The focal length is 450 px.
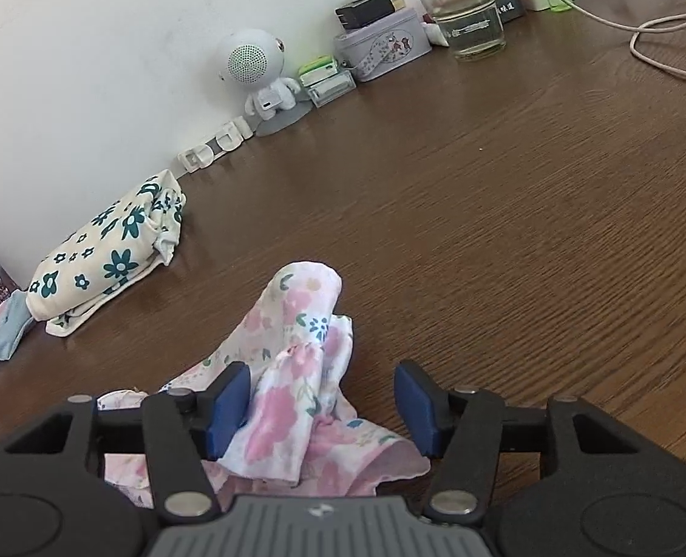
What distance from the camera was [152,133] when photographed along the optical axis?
566 millimetres

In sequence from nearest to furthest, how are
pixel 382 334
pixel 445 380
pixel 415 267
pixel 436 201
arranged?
pixel 445 380, pixel 382 334, pixel 415 267, pixel 436 201

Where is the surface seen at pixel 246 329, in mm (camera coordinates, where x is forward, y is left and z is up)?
(174, 38, -20)

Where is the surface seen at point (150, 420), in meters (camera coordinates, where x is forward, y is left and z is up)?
(0.079, 0.037, -0.028)

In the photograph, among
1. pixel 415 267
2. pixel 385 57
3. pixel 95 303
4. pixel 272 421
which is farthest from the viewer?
pixel 385 57

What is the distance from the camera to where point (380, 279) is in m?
0.230

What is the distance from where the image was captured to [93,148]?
0.555 m

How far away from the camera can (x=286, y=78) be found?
1.727 feet

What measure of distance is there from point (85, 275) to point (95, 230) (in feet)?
0.194

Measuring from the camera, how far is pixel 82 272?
35.8cm

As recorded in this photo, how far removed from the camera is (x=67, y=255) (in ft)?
1.254

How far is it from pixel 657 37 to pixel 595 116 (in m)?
0.160

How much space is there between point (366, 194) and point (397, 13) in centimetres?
32.5

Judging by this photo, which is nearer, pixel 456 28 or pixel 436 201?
pixel 436 201

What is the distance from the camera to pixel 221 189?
457 mm

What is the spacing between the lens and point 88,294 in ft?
1.204

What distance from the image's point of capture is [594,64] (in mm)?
298

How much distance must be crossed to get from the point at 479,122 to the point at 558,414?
0.276 metres

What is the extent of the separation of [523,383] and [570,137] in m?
0.171

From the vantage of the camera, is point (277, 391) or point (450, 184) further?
point (450, 184)

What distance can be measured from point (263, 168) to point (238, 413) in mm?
363

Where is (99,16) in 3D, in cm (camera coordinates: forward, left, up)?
(46.4, 31.9, 34.5)
